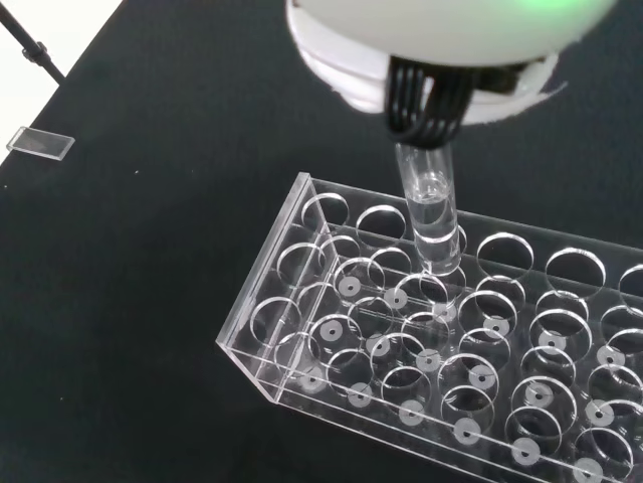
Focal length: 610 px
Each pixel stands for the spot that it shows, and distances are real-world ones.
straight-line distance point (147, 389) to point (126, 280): 2.6 inches
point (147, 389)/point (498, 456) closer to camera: point (498, 456)
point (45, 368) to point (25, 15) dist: 66.1 inches
